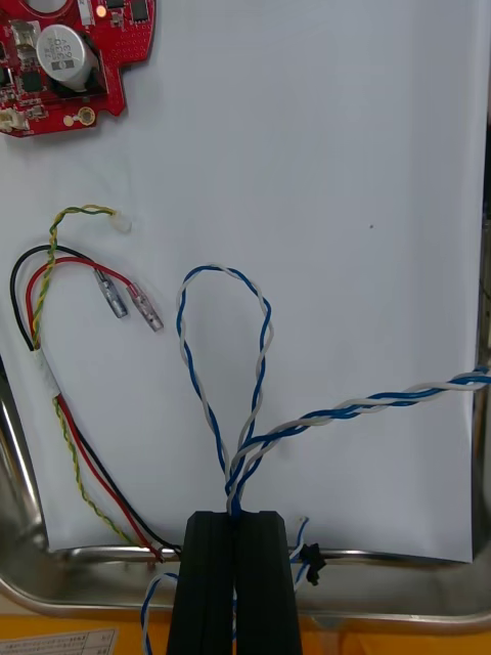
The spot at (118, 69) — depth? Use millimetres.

143 millimetres

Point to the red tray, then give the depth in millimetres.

I don't see a red tray.

